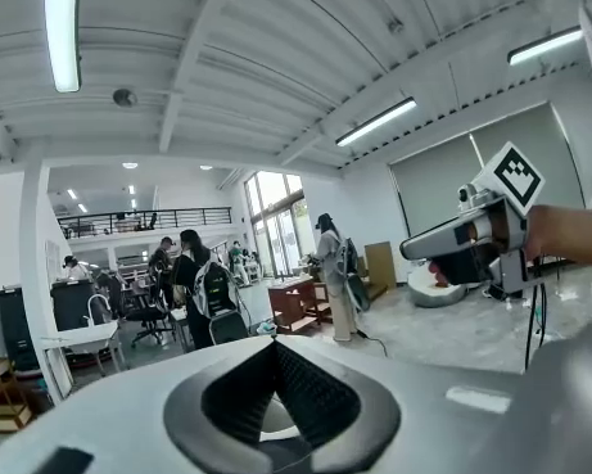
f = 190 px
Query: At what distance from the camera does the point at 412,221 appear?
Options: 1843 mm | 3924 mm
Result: 3924 mm
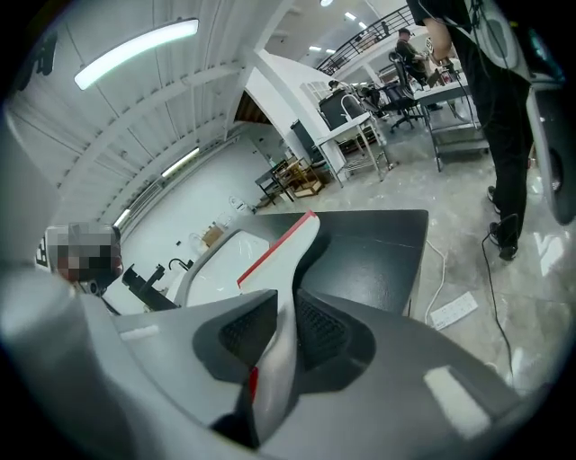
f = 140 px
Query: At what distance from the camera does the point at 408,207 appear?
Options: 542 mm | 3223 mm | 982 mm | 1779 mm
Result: 982 mm
